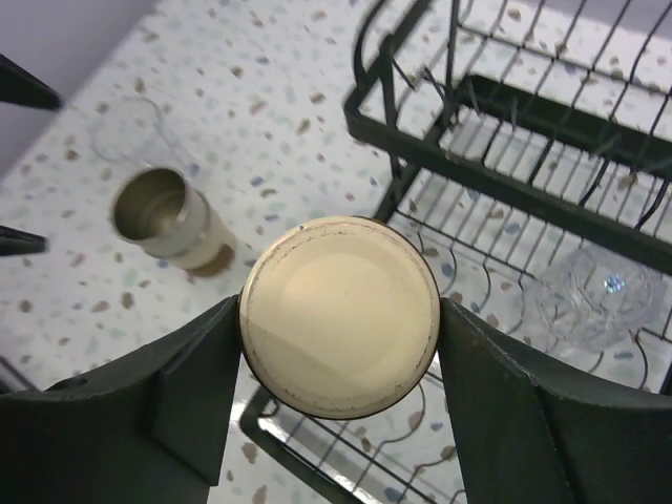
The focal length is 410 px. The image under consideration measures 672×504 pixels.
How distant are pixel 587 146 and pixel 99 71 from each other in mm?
662

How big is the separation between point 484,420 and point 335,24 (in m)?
0.59

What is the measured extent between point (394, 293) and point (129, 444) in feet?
0.27

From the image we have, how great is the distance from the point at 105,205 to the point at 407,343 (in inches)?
20.47

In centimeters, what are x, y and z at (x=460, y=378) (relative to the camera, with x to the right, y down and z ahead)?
(3.3, 3.4, 11.8)

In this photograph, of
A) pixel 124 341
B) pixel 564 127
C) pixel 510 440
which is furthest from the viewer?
pixel 124 341

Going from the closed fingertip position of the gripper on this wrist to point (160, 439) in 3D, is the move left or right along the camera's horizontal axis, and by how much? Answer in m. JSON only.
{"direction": "left", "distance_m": 0.035}

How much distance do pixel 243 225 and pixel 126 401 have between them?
42.4cm

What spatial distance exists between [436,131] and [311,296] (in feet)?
1.11

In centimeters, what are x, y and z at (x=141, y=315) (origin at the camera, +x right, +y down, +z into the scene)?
(-22.8, 6.4, 46.1)

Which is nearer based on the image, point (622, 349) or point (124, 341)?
point (622, 349)

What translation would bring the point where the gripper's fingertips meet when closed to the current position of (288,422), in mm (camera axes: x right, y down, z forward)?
(-53, 140, 248)

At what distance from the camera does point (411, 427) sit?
1.241 feet

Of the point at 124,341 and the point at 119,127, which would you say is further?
the point at 119,127

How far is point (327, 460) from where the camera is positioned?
380 millimetres

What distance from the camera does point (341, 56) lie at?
21.35 inches

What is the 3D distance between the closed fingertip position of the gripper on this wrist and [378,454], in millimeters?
278

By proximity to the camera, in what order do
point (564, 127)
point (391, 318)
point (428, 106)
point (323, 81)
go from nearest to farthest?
point (391, 318) < point (564, 127) < point (428, 106) < point (323, 81)

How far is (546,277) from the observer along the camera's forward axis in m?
0.40

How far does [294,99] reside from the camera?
0.53 m

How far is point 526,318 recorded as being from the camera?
0.39m

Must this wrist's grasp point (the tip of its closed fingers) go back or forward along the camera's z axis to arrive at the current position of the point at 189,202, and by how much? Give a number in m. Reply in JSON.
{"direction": "forward", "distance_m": 0.210}

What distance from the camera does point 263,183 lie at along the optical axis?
1.623 feet

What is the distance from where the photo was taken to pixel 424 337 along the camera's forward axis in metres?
0.13

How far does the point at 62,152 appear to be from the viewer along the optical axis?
0.56 m

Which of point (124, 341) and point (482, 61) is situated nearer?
point (124, 341)

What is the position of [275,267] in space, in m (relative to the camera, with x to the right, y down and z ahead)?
(-0.022, 0.003, 0.130)
